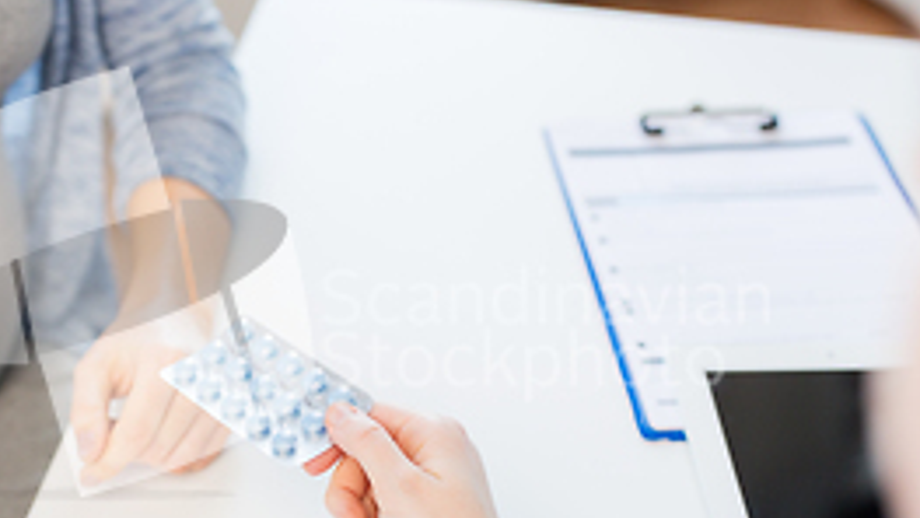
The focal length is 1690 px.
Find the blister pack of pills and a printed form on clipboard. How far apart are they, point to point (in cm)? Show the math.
Blister pack of pills: pixel (267, 390), depth ~ 78.8 cm
Printed form on clipboard: pixel (736, 236), depth ~ 92.8 cm
Offset in the image plane ~ 26.3 cm
Depth offset = 92.8 - 78.8 = 14.0 cm
Total distance = sqrt(offset in the image plane**2 + depth offset**2) = sqrt(26.3**2 + 14.0**2) = 29.8 cm
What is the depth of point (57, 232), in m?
0.957
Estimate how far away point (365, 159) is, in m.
0.988
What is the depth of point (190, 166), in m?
0.949
